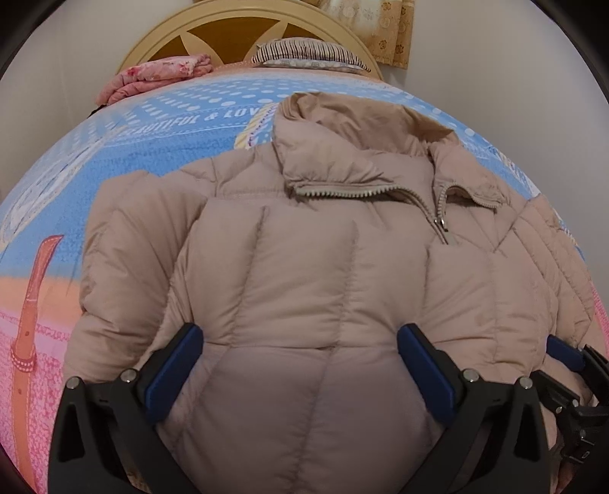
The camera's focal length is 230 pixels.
How far is the beige puffer jacket at <305, 266> from where the picture was taken (centimeters)?
around 10.9 centimeters

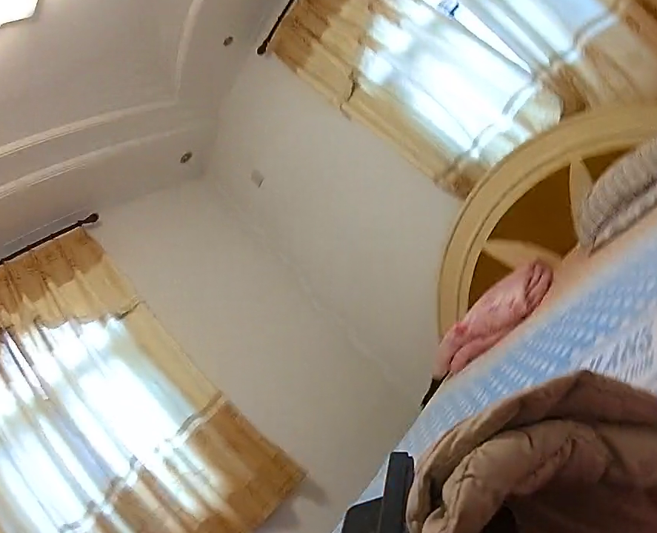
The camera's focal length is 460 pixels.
How far is pixel <532, 272> from where the picture was taken (centimeters)?
around 181.3 centimeters

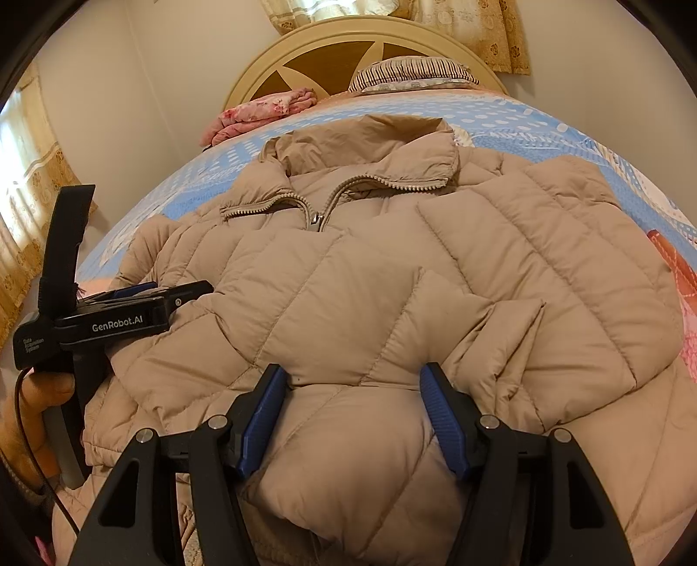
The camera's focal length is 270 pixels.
How far is the jacket at <393, 284> from where the picture was taken (centimeters)?
around 12.1 centimeters

